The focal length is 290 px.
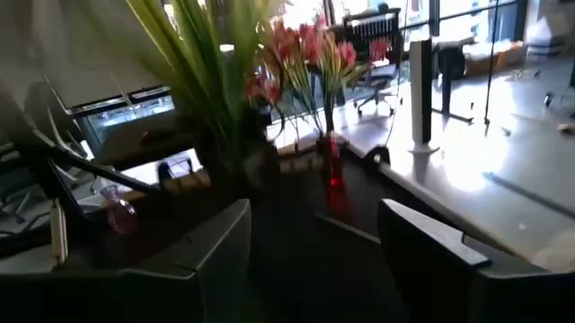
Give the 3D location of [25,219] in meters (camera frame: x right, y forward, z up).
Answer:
(-2.435, 2.640, -0.520)

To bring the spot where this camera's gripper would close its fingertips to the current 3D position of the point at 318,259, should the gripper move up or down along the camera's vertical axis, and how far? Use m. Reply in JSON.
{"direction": "down", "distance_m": 0.147}

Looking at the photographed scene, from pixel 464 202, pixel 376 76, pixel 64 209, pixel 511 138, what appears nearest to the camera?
pixel 64 209

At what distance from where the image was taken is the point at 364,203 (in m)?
0.616

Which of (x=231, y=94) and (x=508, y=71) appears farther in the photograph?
(x=508, y=71)

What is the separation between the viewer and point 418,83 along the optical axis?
2359 mm

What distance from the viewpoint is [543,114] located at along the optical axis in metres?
2.716

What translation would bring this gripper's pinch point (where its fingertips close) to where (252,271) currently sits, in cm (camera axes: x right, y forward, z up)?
(-7.8, 39.1, -16.9)

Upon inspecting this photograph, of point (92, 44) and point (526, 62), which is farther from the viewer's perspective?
point (526, 62)

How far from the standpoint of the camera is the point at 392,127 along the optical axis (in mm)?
3169

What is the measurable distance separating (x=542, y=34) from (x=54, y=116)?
514.6cm

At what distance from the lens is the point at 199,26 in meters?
0.484

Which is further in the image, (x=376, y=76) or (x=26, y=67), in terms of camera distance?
(x=376, y=76)

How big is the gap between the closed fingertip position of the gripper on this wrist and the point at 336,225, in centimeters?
47.8

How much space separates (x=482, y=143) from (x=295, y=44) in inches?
99.14

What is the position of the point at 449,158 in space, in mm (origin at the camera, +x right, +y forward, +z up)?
(1288, 2379, 34)

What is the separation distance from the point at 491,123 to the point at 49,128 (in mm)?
3758

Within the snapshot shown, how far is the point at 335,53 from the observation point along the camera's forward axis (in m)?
0.589

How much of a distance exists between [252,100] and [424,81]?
7.168 feet

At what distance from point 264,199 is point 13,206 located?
3.147m

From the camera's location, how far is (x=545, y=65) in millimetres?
3533

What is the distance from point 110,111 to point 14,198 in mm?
1133

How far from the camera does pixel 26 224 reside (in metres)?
2.587

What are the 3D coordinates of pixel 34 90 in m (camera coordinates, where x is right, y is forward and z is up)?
(-1.930, 2.165, 0.542)

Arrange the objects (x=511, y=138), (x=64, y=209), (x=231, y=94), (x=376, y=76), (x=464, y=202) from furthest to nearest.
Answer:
(x=376, y=76), (x=511, y=138), (x=464, y=202), (x=64, y=209), (x=231, y=94)

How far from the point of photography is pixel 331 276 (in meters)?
0.458

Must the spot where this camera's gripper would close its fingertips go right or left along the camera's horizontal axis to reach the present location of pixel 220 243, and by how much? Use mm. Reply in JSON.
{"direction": "left", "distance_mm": 28}
